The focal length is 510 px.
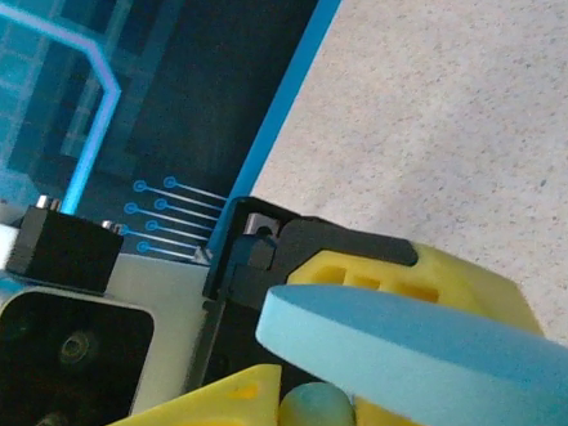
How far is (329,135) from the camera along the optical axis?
607 mm

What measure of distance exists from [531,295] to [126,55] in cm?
55.5

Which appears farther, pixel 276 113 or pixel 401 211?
pixel 276 113

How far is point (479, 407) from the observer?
0.056 meters

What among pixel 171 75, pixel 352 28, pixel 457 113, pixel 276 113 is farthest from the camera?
pixel 276 113

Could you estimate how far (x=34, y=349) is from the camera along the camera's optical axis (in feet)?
0.343

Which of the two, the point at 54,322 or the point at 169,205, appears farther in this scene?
the point at 169,205

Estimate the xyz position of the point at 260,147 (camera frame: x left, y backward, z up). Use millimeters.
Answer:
(34, -758, 99)

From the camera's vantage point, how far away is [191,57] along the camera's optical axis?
0.692m

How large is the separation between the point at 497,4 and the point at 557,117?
0.460 ft

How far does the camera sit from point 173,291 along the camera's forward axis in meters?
0.152

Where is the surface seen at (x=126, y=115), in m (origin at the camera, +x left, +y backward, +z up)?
(0.212, -0.690, 0.133)

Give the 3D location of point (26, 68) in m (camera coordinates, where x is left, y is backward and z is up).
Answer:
(0.311, -0.619, 0.174)

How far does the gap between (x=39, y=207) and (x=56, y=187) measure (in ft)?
2.060

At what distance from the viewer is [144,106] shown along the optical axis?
695 millimetres

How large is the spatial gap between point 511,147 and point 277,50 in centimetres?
43.4

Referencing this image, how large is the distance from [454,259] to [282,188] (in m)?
0.556

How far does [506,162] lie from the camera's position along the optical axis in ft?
1.307

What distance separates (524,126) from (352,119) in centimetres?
22.2

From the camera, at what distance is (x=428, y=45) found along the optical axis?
0.506 m

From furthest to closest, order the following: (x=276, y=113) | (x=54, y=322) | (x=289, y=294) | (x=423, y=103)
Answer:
(x=276, y=113)
(x=423, y=103)
(x=54, y=322)
(x=289, y=294)

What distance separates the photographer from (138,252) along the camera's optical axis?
30.87 inches

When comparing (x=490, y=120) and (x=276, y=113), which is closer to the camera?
(x=490, y=120)
